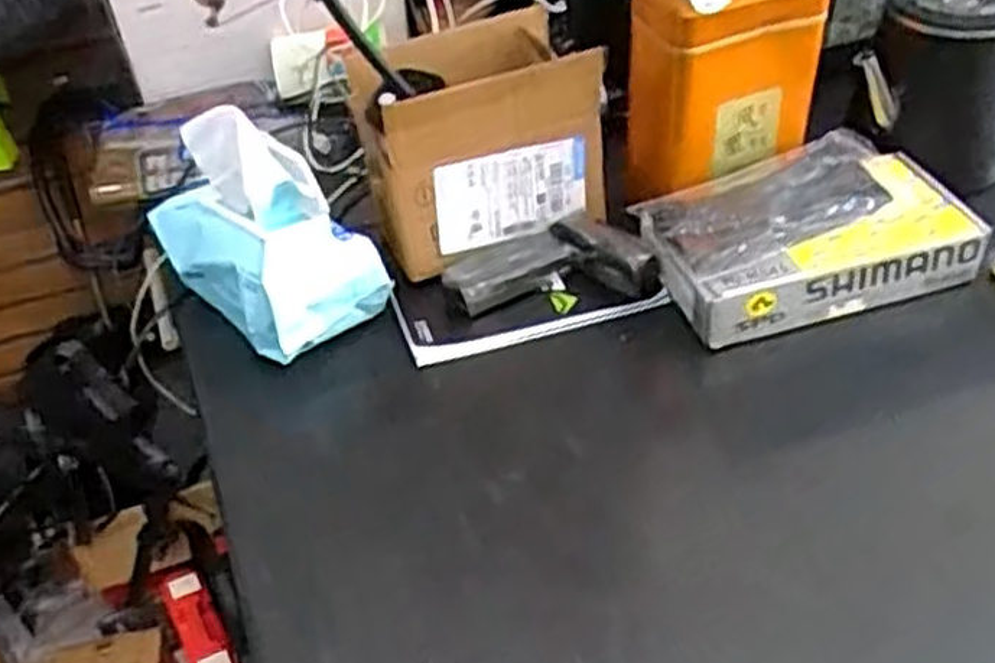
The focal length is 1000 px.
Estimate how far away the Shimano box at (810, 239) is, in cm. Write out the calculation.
Opposite edges: (668, 292), (964, 203)
Physical span ≈ 24.8 cm
Span in pixels = √((964 - 668)² + (292 - 203)²) = 309 px
Distance from the camera = focal length × physical span / span in pixels = 1000 × 24.8 / 309 = 80.3 cm
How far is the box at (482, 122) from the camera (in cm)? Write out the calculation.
Opposite edges: (352, 119), (604, 56)
Physical span ≈ 22.1 cm
Span in pixels = √((604 - 352)² + (119 - 56)²) = 260 px
Distance from the camera = focal length × physical span / span in pixels = 1000 × 22.1 / 260 = 85.0 cm
